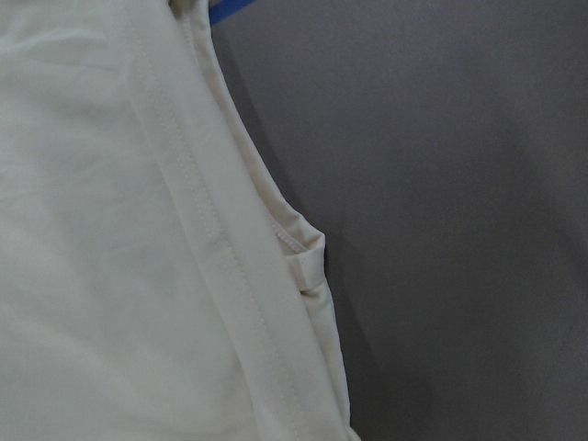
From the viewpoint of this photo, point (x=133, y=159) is 241 mm away.
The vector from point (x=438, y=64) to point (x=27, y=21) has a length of 246 mm.
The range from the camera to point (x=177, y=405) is 227 mm.
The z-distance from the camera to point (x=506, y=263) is 194 mm.
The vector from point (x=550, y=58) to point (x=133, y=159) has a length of 217 mm.
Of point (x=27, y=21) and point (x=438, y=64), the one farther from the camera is point (x=27, y=21).
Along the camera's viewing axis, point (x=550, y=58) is 193 mm out.
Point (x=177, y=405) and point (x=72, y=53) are 211 mm apart.
